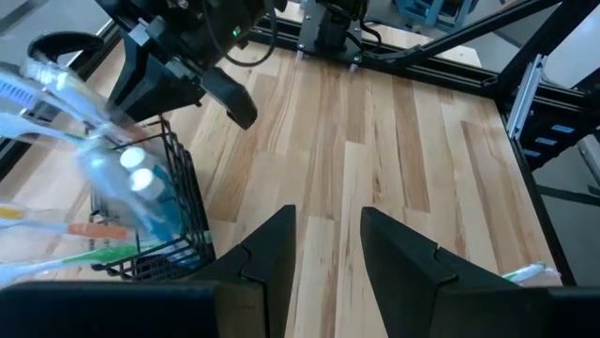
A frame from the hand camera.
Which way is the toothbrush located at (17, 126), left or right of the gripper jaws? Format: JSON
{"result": "left"}

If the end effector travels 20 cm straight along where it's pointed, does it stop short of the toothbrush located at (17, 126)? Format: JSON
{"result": false}

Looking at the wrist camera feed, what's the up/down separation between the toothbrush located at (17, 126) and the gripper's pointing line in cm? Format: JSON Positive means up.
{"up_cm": 1.2}

